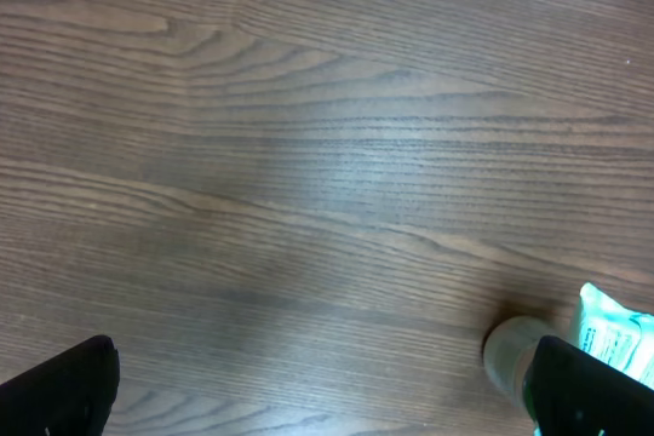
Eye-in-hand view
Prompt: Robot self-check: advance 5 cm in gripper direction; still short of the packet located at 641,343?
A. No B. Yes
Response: B

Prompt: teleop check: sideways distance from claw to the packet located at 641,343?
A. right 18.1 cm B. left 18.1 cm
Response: A

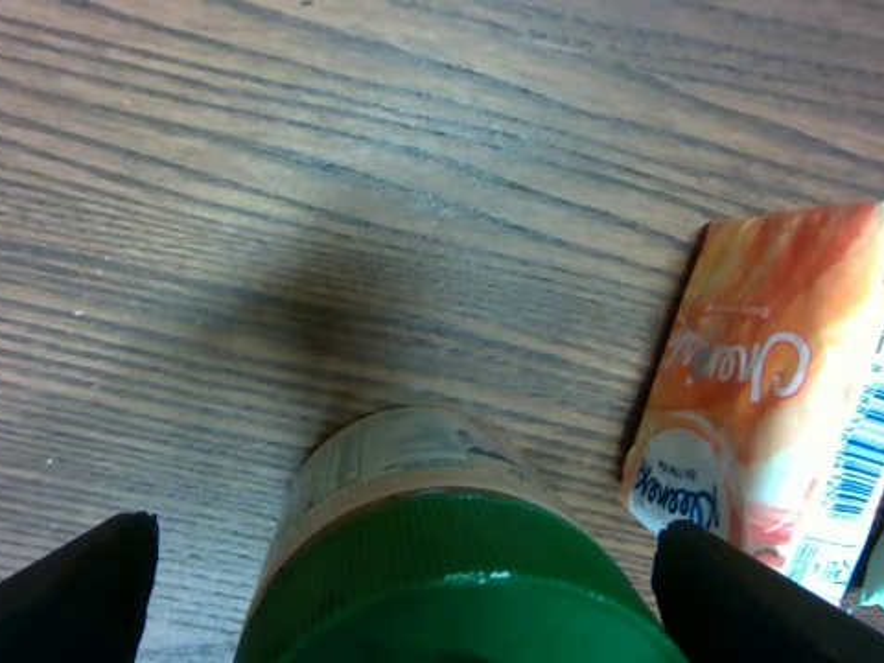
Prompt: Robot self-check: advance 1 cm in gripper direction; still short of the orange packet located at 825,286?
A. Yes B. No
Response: A

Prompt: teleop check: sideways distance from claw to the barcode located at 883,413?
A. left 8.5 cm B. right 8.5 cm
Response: B

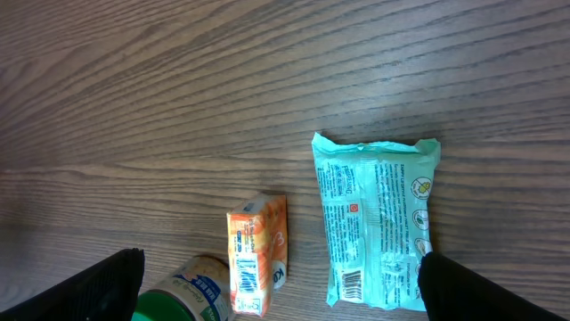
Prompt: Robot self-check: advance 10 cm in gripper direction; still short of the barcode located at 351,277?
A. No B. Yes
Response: A

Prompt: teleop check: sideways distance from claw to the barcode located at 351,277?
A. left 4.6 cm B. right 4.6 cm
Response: B

